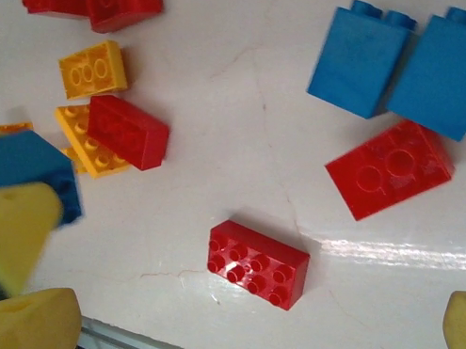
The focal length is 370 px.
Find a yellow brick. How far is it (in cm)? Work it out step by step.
Position in the image: (92, 71)
Edges: (87, 48), (97, 93)
Apparent size = sqrt((97 - 87)**2 + (93 - 48)**2) = 46 px
Physical size ~ 3.2 cm
Depth = focal length * physical size / apparent size = 370 * 3.2 / 46 = 25.7 cm
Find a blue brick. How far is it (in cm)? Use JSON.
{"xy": [21, 157], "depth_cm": 15.1}
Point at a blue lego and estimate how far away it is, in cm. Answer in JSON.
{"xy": [458, 62], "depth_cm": 13.4}
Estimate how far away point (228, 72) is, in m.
0.228
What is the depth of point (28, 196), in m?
0.137
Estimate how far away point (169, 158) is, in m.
0.273
